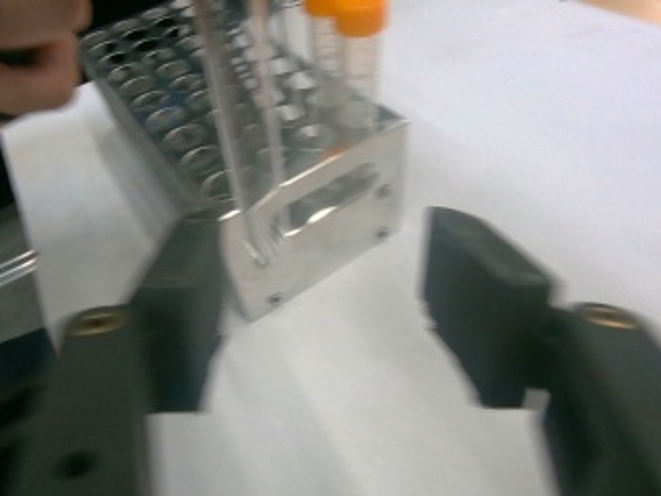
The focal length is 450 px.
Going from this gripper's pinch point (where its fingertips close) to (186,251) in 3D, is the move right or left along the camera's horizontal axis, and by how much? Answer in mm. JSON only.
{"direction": "left", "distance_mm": 27}

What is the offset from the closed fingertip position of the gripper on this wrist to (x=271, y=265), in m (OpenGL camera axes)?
(-0.027, 0.000, -0.099)

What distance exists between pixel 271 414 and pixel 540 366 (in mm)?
143

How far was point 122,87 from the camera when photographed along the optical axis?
0.834ft

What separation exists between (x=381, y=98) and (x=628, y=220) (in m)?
0.18

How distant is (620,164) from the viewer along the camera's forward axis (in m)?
0.28

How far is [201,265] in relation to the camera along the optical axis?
0.08 m

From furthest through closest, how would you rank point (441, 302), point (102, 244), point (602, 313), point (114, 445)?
point (102, 244) → point (441, 302) → point (602, 313) → point (114, 445)

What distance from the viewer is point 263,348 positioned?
219 millimetres

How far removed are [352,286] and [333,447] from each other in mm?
82

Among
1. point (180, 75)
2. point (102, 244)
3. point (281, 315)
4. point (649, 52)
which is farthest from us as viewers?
point (649, 52)

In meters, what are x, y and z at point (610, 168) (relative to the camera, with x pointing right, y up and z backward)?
(0.164, 0.047, -0.279)

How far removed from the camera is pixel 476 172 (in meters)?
0.29

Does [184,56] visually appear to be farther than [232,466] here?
Yes

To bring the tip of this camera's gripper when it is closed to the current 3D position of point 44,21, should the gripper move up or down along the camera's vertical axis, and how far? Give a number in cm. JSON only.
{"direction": "up", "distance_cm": 8.2}

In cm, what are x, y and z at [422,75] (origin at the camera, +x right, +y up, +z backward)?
(7.2, 13.8, -36.5)

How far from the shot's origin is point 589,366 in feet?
0.22

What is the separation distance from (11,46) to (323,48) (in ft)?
0.38

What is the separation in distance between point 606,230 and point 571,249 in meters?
0.02

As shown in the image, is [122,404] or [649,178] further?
[649,178]

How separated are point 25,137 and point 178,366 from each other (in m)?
0.39

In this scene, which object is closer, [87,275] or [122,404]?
[122,404]

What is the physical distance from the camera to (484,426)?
0.19 meters

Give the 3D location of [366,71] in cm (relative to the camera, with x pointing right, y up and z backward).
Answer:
(1.5, 7.3, -18.8)

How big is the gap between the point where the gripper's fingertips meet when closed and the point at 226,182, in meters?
0.10

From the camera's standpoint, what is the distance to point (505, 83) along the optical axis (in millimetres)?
346

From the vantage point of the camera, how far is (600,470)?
0.06 metres
